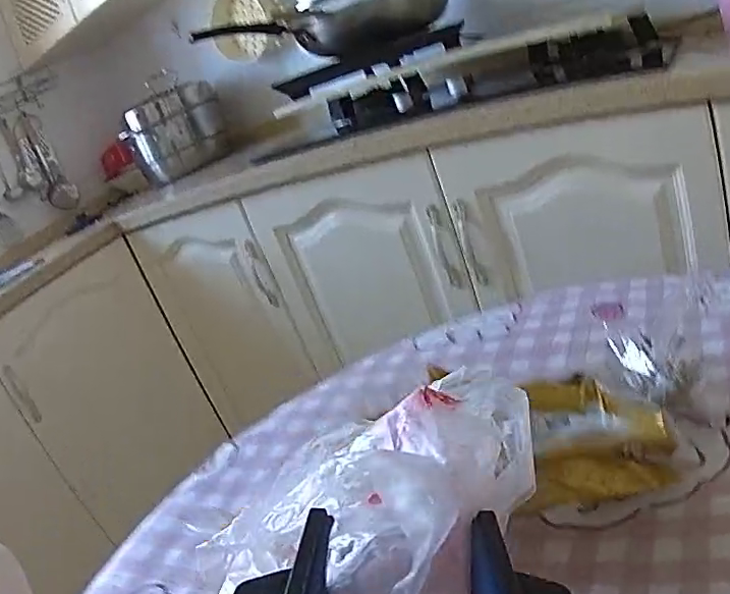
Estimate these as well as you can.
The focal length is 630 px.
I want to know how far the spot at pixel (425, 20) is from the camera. ~1.12 m.
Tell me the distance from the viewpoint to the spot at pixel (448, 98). ~0.97 m.
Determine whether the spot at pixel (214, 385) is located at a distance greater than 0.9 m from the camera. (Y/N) Y.
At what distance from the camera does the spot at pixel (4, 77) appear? ~1.67 m.
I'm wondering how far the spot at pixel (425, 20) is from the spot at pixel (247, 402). ~0.94 m.
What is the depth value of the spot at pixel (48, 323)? ~1.21 m.
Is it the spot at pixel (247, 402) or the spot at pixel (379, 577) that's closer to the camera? The spot at pixel (379, 577).
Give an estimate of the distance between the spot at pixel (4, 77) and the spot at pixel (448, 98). ~1.49 m.
